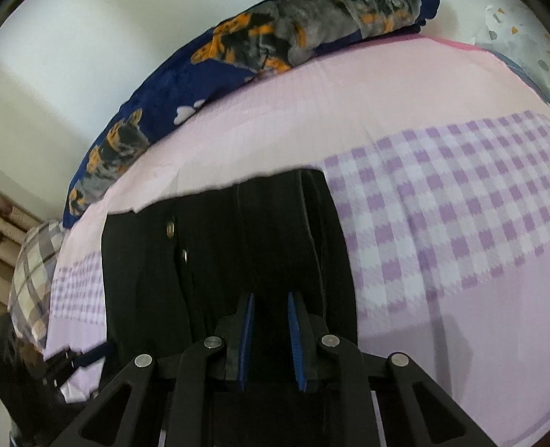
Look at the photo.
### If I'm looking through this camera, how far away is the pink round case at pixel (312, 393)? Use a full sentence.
I can't see the pink round case here.

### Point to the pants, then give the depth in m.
(216, 254), 0.128 meters

